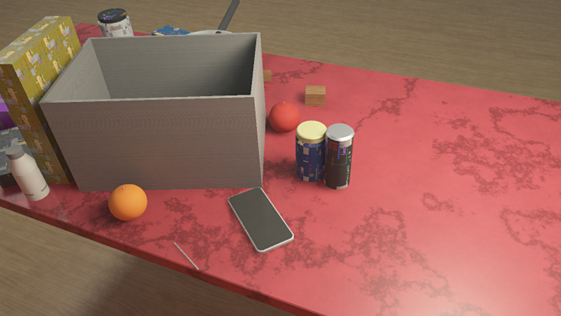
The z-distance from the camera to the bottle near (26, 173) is 0.849 m.
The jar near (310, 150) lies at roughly 0.845 m from the camera.
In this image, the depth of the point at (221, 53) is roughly 0.980 m.
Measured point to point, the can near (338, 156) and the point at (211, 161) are 0.246 m apart.
